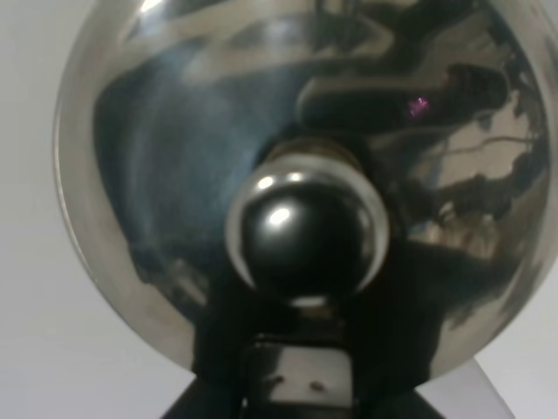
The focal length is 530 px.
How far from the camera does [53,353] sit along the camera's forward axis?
1.032ft

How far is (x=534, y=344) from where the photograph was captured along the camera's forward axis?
0.952 feet

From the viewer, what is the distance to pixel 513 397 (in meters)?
0.34

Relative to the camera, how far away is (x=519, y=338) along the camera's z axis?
295mm

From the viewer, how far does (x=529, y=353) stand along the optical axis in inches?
11.74

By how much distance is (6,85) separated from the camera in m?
0.28

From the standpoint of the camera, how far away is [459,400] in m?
0.35

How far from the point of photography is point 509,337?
11.81 inches

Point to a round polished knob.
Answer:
(304, 236)

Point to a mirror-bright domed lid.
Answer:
[157, 175]
